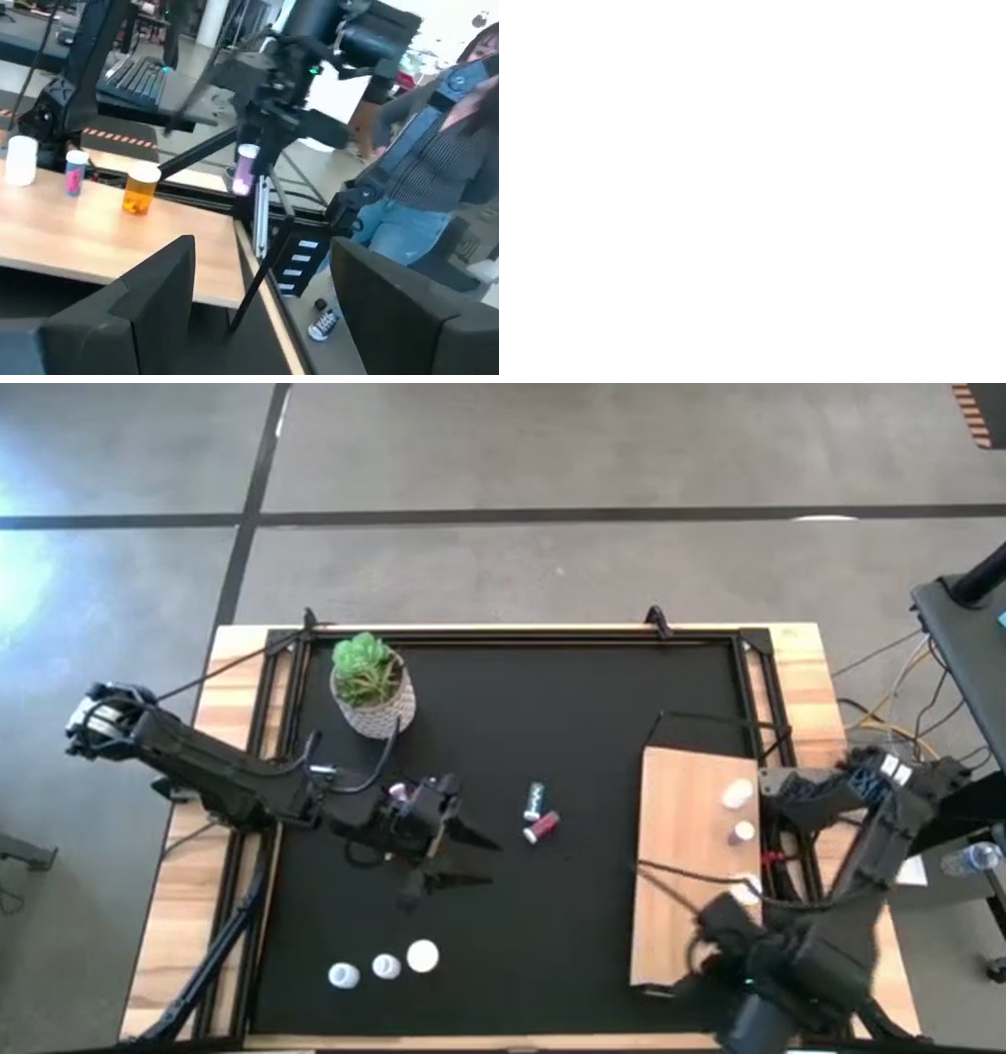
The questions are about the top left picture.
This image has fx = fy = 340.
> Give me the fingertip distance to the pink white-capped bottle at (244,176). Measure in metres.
~0.318 metres
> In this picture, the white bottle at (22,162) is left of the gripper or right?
left
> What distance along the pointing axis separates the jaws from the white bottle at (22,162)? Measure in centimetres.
~32.7 centimetres
